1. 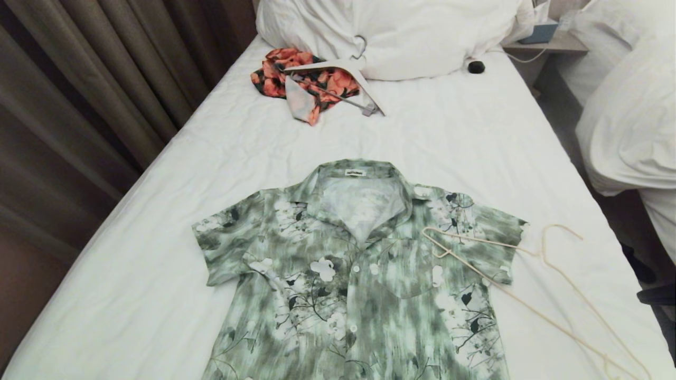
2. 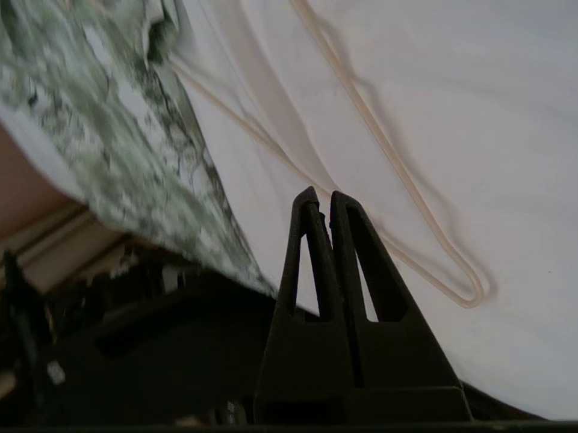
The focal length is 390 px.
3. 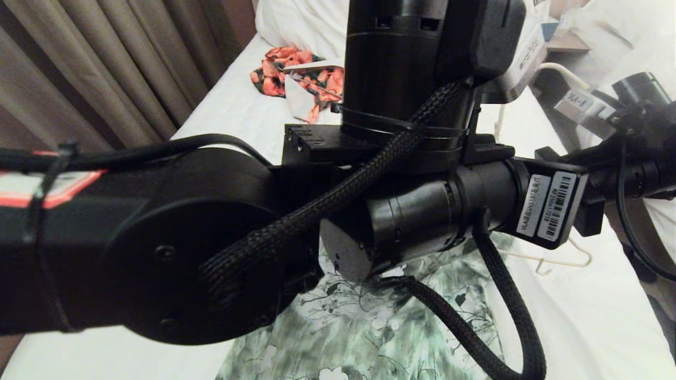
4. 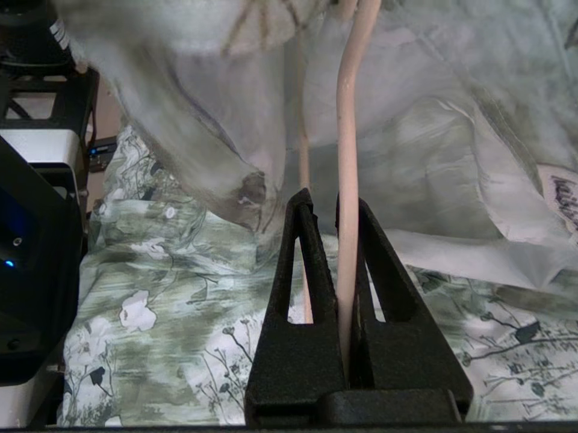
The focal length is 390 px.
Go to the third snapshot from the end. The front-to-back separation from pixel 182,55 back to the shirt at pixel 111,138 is 16.4 cm.
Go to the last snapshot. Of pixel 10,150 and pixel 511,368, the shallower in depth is pixel 511,368.
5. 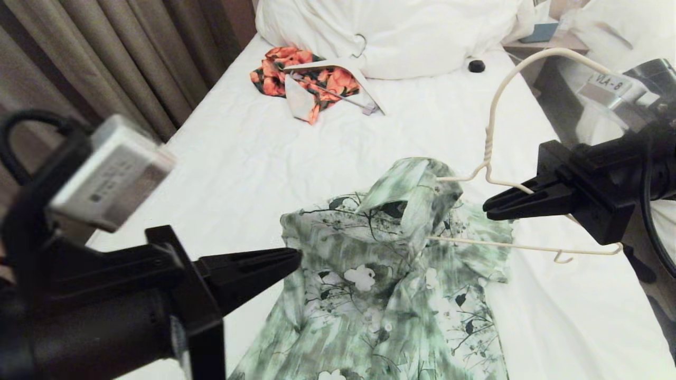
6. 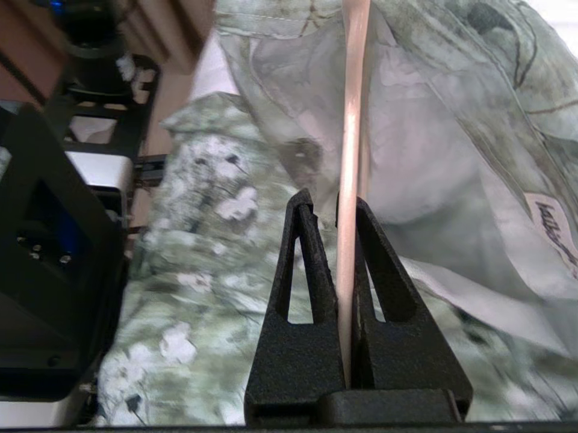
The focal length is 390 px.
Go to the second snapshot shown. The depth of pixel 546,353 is 20.3 cm.
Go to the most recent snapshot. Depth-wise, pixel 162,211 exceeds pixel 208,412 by 15.5 cm.
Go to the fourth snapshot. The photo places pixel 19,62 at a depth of 55.7 cm.
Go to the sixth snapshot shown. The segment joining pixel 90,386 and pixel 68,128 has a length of 36.5 cm.
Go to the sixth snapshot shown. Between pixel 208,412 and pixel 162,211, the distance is 24.9 cm.
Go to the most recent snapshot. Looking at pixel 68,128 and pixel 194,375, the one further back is pixel 68,128.
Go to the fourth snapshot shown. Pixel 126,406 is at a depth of 32.8 cm.
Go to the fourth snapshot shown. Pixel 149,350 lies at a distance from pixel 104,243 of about 14.2 cm.
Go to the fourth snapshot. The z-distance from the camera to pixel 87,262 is 42.5 cm.
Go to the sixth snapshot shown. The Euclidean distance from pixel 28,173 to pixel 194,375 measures 22.0 cm.
